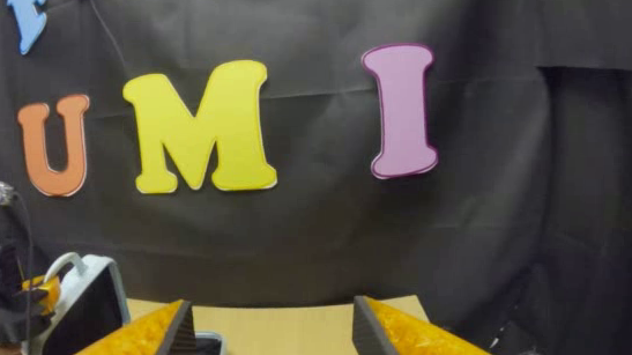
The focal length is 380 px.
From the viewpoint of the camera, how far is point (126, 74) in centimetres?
84.2

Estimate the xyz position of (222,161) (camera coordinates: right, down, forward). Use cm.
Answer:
(-21.2, -4.4, 84.8)

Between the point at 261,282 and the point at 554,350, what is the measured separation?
3.075 ft

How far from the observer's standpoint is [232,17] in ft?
2.569

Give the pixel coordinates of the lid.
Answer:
(88, 312)

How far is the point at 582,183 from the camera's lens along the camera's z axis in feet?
2.711

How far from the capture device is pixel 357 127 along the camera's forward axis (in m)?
0.821

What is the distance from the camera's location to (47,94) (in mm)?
884

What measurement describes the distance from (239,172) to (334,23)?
43.9 centimetres

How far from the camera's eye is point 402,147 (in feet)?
2.726

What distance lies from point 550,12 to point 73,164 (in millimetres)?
1377

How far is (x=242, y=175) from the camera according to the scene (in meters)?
0.853

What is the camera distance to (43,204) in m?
0.952

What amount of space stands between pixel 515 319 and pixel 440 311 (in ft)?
0.982

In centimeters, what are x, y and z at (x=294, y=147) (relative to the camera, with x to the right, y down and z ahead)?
(-4.7, -7.7, 83.8)
